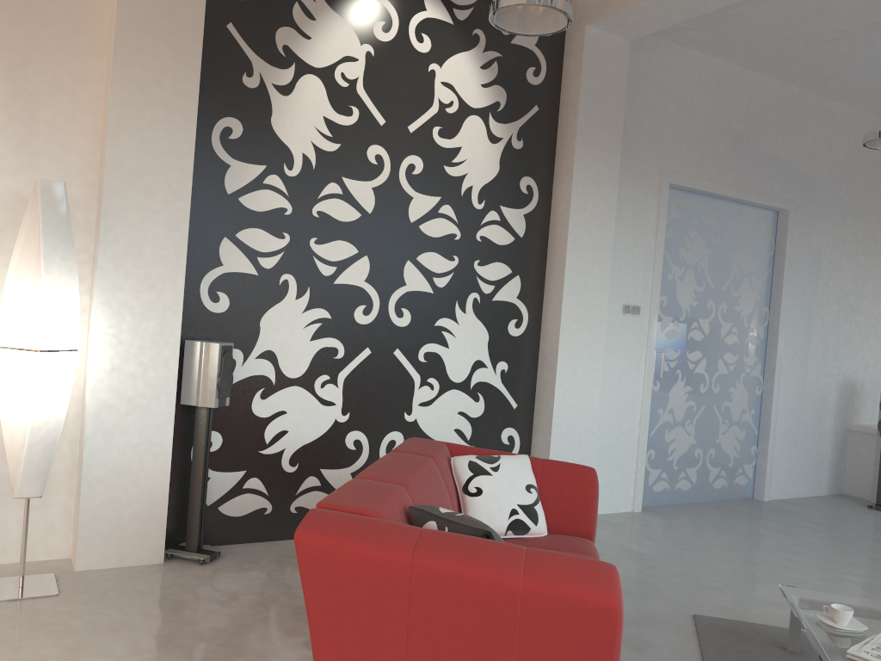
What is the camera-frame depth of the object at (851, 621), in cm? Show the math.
Edges: (817, 612), (865, 630)
Physical span parallel to the image plane ≈ 19.2 cm
Span in pixels = sqrt((865 - 817)^2 + (630 - 612)^2) = 51 px
Focal length ≈ 760 px
Depth = focal length * physical span / span in pixels = 760 * 19.2 / 51 = 286.1 cm
